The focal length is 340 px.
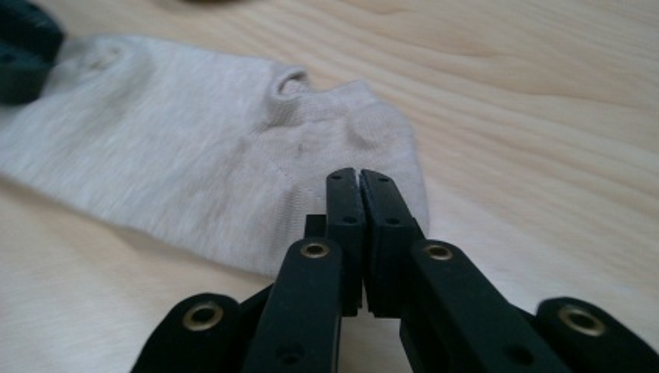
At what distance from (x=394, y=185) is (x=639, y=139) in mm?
120

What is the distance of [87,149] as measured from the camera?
0.10 metres

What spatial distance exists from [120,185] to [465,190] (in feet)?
0.37

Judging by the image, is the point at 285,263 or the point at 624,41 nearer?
the point at 285,263

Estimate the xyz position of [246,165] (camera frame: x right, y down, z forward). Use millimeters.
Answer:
(-25, -7, 102)

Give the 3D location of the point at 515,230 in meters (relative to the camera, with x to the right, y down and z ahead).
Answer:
(0.064, 0.015, 0.114)

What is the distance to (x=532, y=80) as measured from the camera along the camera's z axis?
15.0 cm

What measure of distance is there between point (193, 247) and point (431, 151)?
3.57 inches

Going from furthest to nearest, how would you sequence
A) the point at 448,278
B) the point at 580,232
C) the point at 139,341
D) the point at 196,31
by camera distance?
1. the point at 196,31
2. the point at 580,232
3. the point at 139,341
4. the point at 448,278

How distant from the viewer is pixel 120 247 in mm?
106

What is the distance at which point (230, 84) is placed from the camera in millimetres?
126

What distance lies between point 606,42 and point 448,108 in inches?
3.89

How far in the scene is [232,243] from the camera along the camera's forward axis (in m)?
0.09

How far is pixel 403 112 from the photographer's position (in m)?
0.14

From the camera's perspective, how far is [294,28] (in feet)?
0.52

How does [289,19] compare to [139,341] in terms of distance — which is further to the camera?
[289,19]

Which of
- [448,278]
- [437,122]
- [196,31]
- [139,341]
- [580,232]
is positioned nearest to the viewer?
[448,278]

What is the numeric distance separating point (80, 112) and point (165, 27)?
0.224 ft

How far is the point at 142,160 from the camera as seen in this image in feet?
0.34

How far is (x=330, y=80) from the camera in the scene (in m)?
0.14

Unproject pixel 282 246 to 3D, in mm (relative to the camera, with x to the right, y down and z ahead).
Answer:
(-13, 16, 92)

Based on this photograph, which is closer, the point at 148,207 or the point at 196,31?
the point at 148,207
